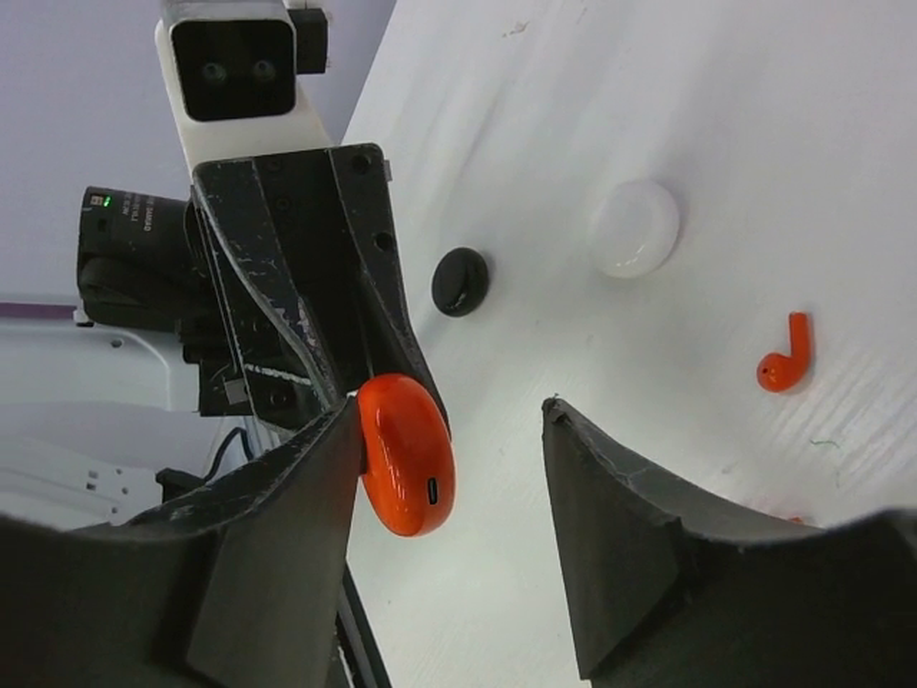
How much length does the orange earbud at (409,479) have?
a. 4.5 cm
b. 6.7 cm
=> a
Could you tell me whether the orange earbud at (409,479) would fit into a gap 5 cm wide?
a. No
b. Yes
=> b
